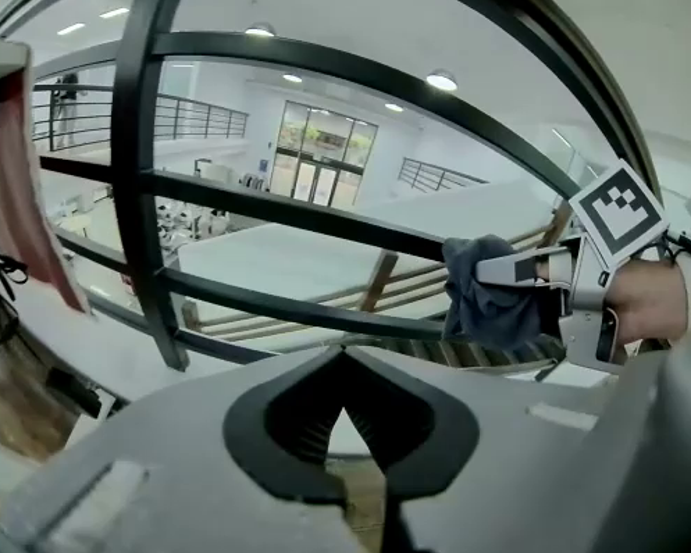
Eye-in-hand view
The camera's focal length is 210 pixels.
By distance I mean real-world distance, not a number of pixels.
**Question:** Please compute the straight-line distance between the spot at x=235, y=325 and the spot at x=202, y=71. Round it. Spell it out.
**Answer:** eighteen feet

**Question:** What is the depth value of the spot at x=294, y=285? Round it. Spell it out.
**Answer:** seven feet

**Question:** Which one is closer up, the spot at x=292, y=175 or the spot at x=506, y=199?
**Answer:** the spot at x=506, y=199

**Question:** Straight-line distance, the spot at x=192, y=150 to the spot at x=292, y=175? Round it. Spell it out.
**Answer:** fourteen feet

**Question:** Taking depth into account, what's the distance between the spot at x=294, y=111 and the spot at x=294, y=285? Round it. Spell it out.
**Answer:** twenty-three feet

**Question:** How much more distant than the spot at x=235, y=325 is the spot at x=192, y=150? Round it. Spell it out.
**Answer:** three feet

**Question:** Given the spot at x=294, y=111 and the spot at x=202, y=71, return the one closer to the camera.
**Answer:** the spot at x=202, y=71

